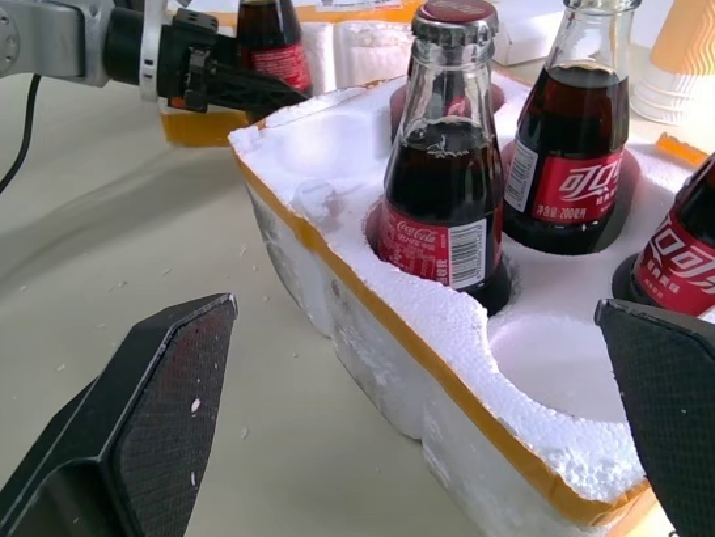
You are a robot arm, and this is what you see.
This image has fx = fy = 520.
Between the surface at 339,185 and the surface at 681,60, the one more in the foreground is the surface at 339,185.
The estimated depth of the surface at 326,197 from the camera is 237 millimetres.
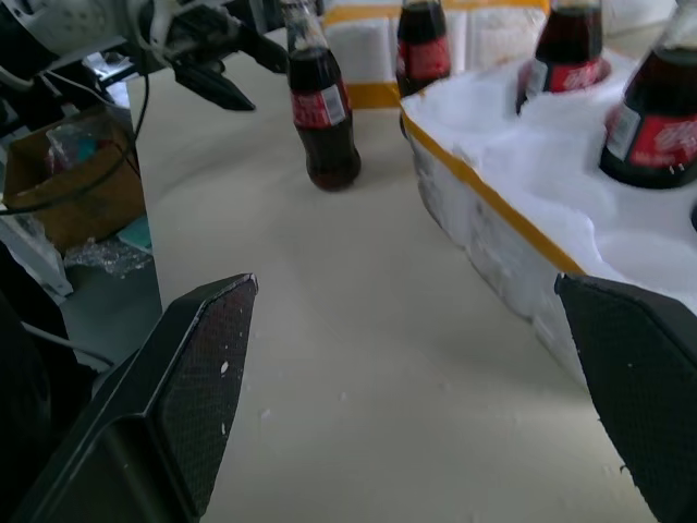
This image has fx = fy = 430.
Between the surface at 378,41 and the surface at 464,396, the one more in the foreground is the surface at 464,396.
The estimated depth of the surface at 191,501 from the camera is 64 millimetres.
